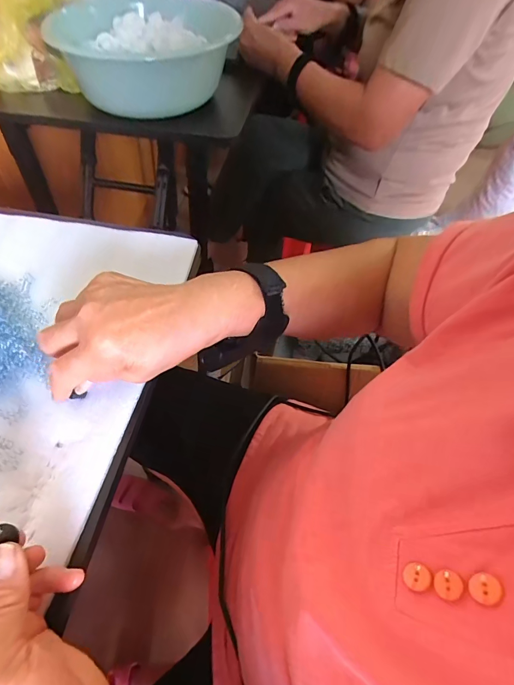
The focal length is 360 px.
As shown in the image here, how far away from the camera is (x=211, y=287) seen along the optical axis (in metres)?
0.278

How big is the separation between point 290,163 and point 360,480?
0.863 metres

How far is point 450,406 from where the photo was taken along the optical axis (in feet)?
0.679

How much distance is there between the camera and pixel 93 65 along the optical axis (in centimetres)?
54.9

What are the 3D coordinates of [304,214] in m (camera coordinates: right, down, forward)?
(0.103, -0.294, 0.920)

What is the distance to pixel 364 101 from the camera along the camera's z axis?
634 mm

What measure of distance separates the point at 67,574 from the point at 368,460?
7.67 inches

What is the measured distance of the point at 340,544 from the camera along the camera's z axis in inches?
7.84

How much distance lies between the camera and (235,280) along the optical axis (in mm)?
288

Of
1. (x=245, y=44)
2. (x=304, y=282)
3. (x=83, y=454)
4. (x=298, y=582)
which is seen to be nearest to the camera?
(x=298, y=582)

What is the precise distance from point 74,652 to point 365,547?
0.170 m

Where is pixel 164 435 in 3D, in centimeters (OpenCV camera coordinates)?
(-12.6, 12.7, 45.1)

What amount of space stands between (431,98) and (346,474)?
688 mm

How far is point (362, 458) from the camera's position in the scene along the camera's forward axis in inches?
8.83

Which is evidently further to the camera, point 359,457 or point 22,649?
point 359,457

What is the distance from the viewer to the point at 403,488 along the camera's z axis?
197 millimetres

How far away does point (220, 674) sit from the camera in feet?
0.994

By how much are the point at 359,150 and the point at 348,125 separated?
0.071m

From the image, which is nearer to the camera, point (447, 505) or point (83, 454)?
point (447, 505)

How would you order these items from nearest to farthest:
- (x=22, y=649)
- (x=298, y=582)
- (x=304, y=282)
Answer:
(x=22, y=649), (x=298, y=582), (x=304, y=282)

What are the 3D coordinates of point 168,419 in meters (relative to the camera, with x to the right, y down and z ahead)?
(-0.122, 0.107, 0.457)

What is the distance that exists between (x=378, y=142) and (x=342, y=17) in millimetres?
347

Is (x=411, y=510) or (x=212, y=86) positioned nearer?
(x=411, y=510)
